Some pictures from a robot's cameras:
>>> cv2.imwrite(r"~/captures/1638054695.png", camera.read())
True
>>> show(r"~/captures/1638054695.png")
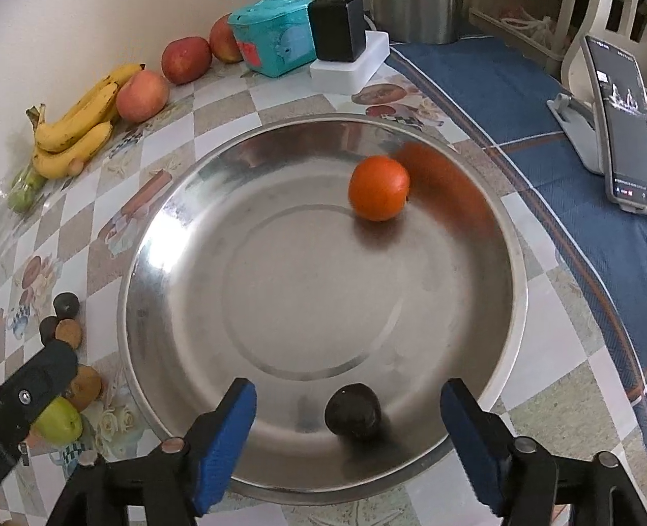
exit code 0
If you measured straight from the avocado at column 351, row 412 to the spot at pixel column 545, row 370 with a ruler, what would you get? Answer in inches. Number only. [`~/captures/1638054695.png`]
4.4
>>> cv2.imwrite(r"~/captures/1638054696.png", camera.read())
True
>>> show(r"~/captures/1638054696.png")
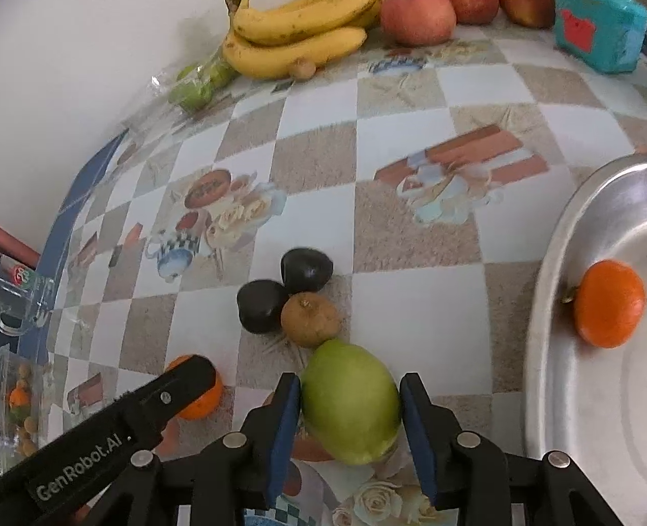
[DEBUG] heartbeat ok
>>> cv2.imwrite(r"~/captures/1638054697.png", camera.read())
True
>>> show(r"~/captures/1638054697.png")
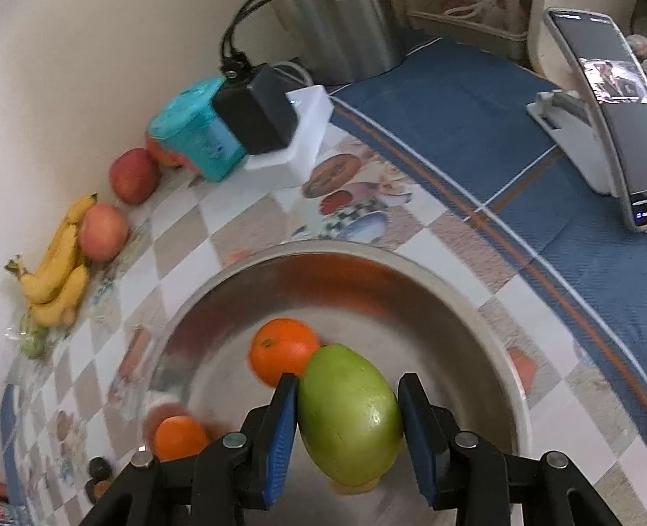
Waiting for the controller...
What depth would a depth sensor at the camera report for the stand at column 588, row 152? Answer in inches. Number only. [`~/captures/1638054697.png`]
6.5
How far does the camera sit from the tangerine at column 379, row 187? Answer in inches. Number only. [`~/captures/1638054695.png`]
6.9
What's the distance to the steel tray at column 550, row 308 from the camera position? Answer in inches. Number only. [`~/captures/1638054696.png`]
3.5
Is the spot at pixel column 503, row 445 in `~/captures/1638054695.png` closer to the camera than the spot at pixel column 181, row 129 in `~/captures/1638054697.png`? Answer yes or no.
Yes
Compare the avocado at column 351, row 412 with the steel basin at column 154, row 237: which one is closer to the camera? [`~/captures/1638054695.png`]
avocado
